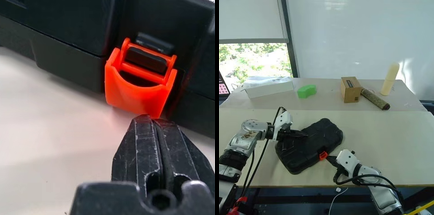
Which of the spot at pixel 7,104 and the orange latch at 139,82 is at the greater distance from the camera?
spot at pixel 7,104
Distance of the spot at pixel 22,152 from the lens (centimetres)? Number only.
10.4
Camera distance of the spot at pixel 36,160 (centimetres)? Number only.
10.3
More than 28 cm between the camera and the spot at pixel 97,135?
no
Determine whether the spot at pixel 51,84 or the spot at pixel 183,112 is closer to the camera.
spot at pixel 183,112
